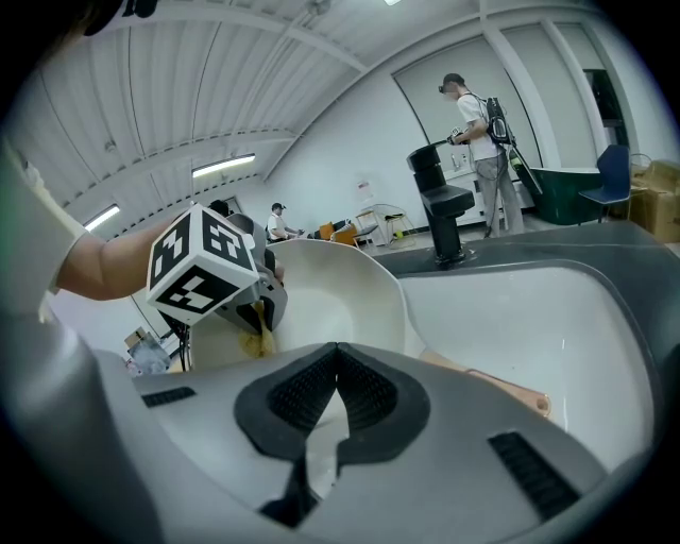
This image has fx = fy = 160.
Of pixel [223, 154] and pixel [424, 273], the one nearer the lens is pixel [424, 273].
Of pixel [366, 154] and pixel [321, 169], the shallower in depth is pixel [366, 154].
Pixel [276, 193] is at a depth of 411 centimeters.
